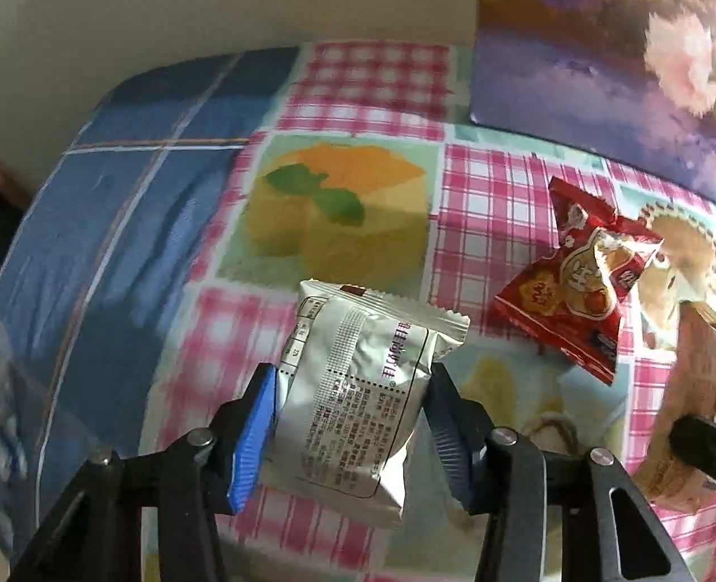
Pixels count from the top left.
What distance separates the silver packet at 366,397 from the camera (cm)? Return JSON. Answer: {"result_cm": 10.3}
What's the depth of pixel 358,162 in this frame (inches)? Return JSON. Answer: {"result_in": 8.1}
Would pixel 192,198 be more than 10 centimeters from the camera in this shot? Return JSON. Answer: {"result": true}
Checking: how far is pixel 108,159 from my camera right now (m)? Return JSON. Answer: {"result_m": 0.252}
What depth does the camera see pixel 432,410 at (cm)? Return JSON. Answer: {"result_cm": 10.2}
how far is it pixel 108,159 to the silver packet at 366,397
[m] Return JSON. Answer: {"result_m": 0.326}
